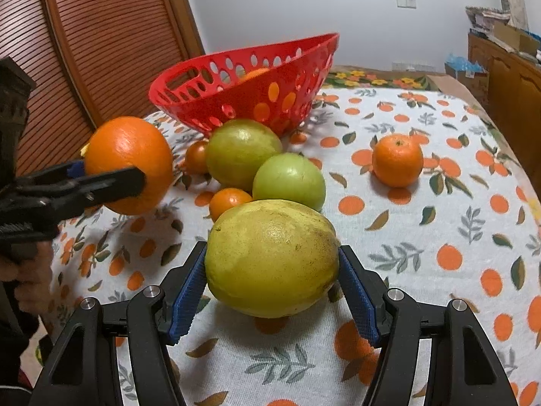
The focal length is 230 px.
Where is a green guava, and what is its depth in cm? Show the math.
Location: (241, 153)
Edge pixels: (217, 180), (262, 124)
Apparent size = √((262 − 217)² + (180 − 124)²) = 72 px
Real size ≈ 5.9 cm
Distance = focal length × real size ÷ apparent size = 230 × 5.9 ÷ 72 = 18.8 cm
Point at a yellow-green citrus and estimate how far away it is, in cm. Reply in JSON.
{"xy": [272, 258], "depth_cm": 8.7}
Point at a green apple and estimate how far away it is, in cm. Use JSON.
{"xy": [289, 180], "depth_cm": 14.8}
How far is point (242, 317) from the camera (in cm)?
12.9
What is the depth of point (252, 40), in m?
1.954
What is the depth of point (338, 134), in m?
0.254
